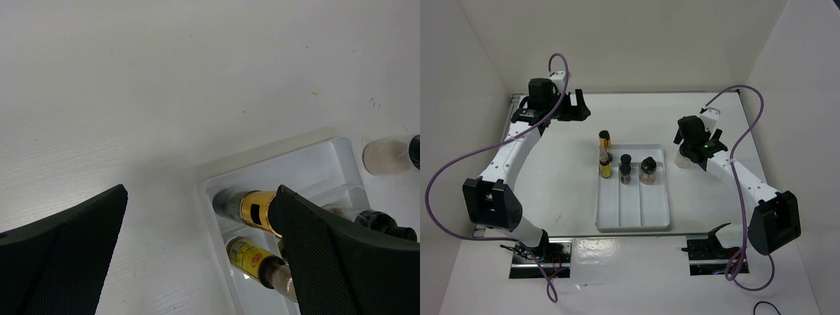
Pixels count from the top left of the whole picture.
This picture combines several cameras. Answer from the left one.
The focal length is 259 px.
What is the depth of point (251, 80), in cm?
43.5
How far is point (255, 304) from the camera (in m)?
0.39
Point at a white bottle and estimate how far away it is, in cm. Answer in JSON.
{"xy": [384, 154], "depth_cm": 44.6}
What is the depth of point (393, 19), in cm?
54.6
